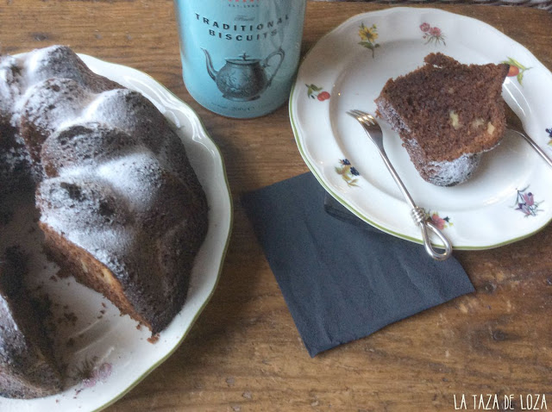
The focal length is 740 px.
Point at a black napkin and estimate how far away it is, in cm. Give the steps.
Location: (342, 265)
Endpoints: (242, 202), (423, 309)
Span in the image = √((423 − 242)² + (309 − 202)²) = 210 px
Physical span ≈ 14.0 cm
Depth = focal length × physical span / span in the image = 740 × 14.0 / 210 = 49.3 cm
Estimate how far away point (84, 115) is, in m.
0.47
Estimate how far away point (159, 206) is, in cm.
45.9
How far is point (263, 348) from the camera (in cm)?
46.9
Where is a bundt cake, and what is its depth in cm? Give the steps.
Location: (446, 115)
Endpoints: (422, 177), (467, 65)
Span in the image = √((467 − 422)² + (177 − 65)²) = 121 px
Physical span ≈ 8.5 cm
Depth = focal length × physical span / span in the image = 740 × 8.5 / 121 = 52.0 cm
